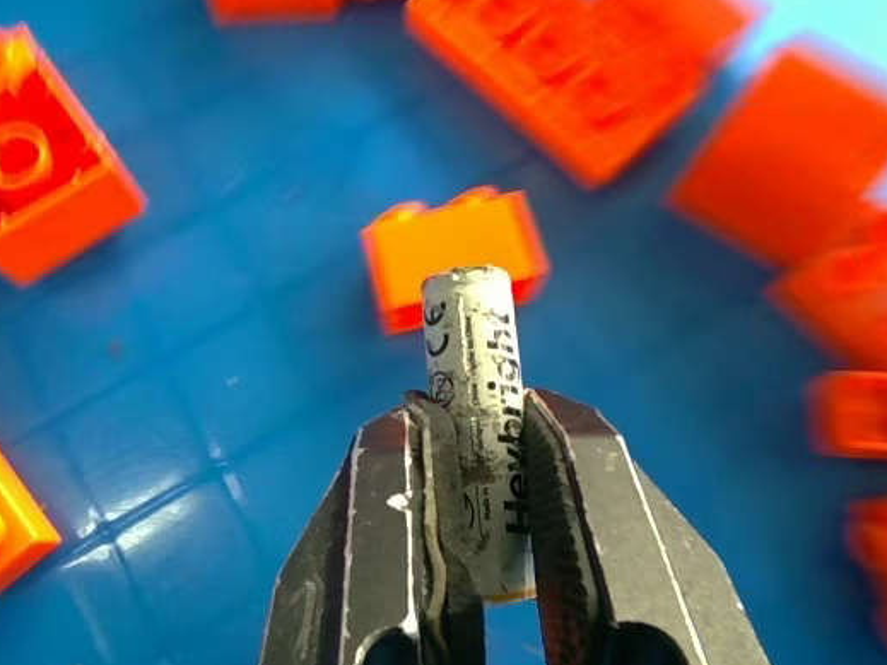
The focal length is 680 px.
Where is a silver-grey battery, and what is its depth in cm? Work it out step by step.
Pixel: (477, 424)
Edge pixels: (463, 267), (498, 600)
Apparent size = √((498 - 463)² + (600 - 267)²) = 335 px
Actual size ≈ 4.7 cm
Distance from the camera = focal length · actual size / apparent size = 680 · 4.7 / 335 = 9.5 cm
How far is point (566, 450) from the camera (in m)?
0.078
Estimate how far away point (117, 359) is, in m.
0.138
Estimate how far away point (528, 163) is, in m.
0.153
